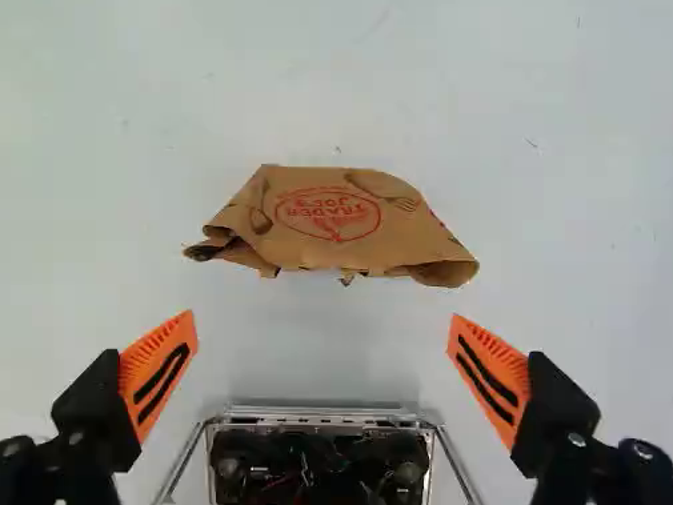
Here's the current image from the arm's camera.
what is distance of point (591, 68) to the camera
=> Close to 678 mm.
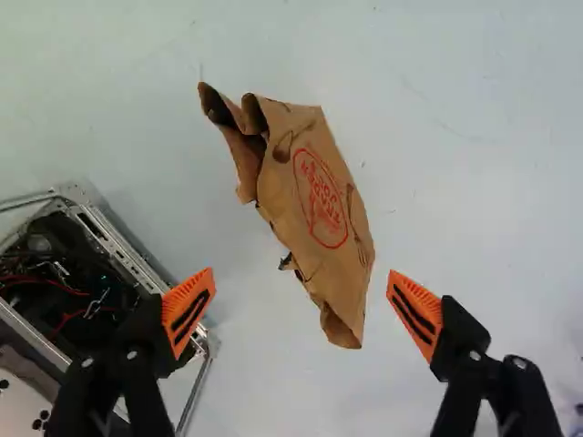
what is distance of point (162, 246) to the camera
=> Close to 586 mm.
